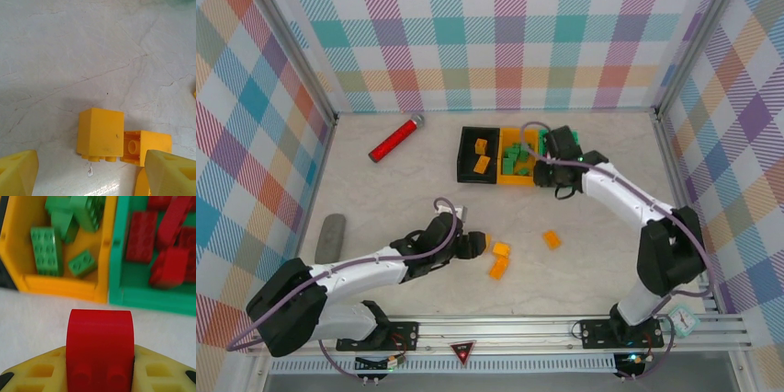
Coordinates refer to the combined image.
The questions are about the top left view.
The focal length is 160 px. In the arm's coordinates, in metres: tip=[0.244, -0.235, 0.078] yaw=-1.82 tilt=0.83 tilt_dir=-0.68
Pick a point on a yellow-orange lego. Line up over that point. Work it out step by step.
Yellow-orange lego: at (101, 133)
Spot straight below the gripper: (63, 153)
Error right in the picture ≈ 0.022 m
Error up in the picture ≈ 0.017 m
Picture right, in the arm's axes = (cos(yaw), sin(yaw)) = (cos(-1.82), sin(-1.82)) = (-0.247, -0.969)
Picture up, in the arm's axes = (-sin(yaw), cos(yaw)) = (0.969, -0.247)
Move = error right · picture right + error up · picture up = 0.022 · (-0.247, -0.969) + 0.017 · (0.969, -0.247) = (0.011, -0.026) m
Target = tip + move = (0.244, -0.235) + (0.011, -0.026) = (0.255, -0.261) m
Length of the move = √(0.011² + (-0.026)²) = 0.028 m
Lined up already (within 0.02 m)? 0.028 ≥ 0.02, so no
